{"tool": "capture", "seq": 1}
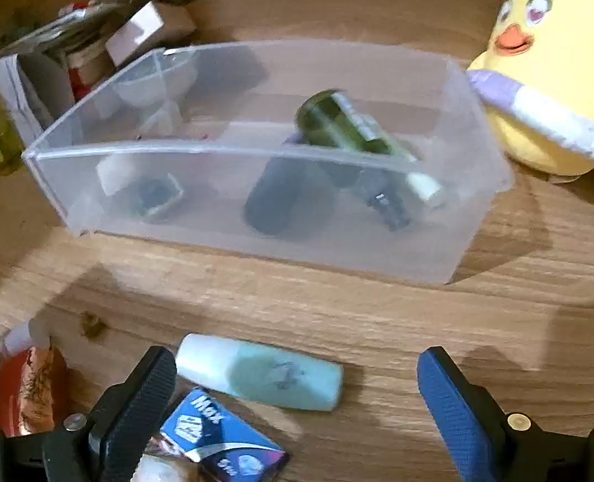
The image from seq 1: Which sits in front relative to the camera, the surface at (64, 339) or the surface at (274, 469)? the surface at (274, 469)
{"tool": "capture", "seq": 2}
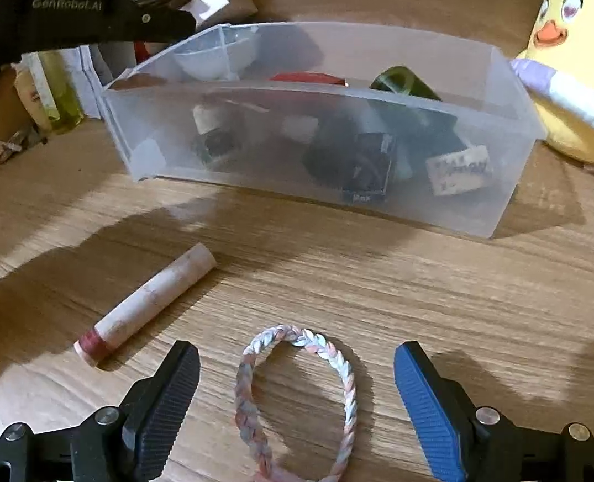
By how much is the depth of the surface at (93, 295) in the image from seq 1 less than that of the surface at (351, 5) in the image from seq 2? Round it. 0.13 m
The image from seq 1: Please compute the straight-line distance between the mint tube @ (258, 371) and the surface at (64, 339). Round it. approximately 0.12 m
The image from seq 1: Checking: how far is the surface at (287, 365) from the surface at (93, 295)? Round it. approximately 0.13 m
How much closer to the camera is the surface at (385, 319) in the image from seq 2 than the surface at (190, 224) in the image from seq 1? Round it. 0.03 m
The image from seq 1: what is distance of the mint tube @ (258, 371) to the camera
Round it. approximately 0.13 m
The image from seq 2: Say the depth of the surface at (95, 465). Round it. approximately 0.05 m
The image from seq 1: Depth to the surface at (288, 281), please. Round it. approximately 0.18 m
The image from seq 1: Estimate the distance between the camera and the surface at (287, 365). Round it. approximately 0.13 m
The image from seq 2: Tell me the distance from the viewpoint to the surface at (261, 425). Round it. approximately 0.12 m
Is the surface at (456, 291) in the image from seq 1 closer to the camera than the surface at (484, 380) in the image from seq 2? no
